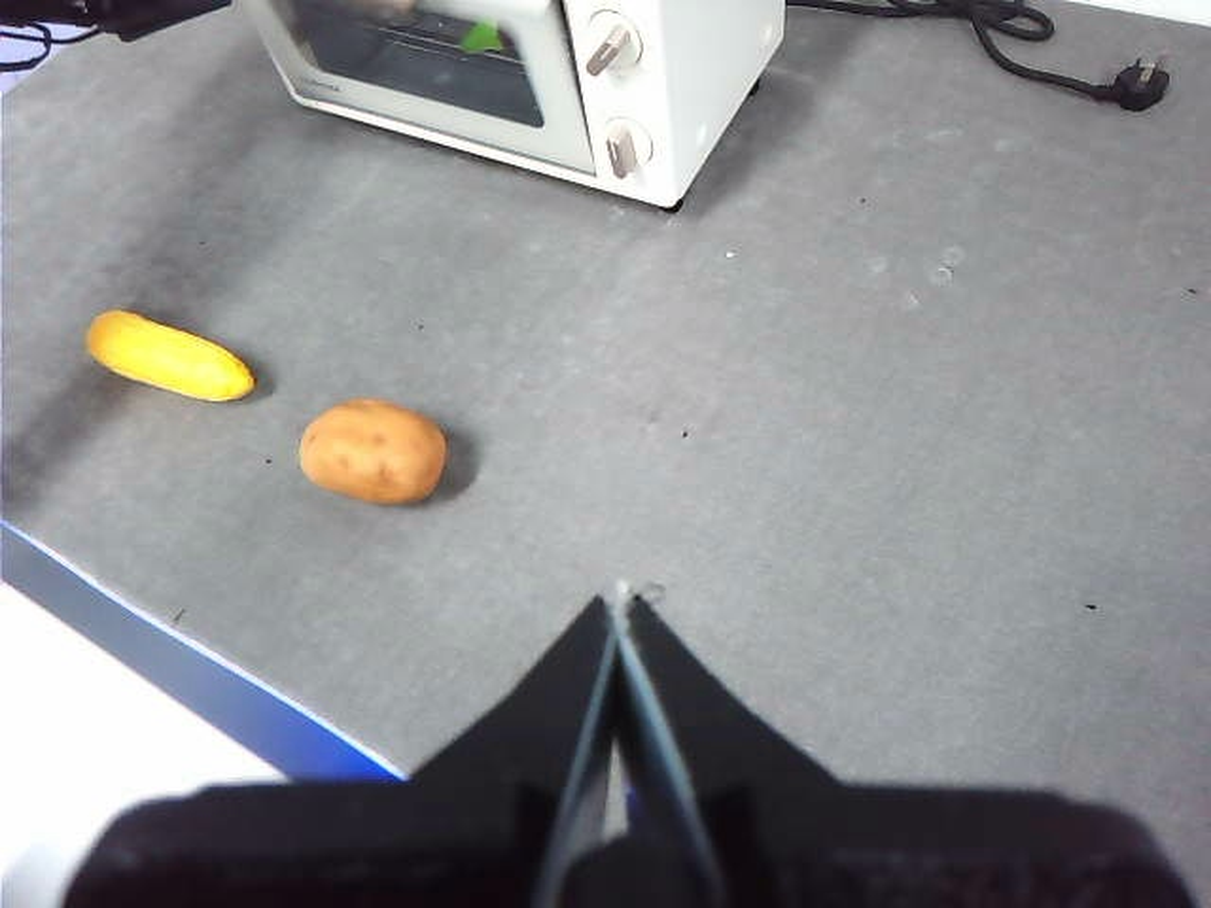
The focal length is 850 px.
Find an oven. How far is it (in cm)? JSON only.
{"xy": [570, 78], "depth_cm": 54.8}
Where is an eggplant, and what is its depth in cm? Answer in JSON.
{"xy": [487, 34], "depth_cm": 58.5}
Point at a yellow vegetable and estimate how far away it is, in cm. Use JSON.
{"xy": [173, 358], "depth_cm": 58.0}
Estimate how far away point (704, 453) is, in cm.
54.0
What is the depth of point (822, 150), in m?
0.665
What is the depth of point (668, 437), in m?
0.548
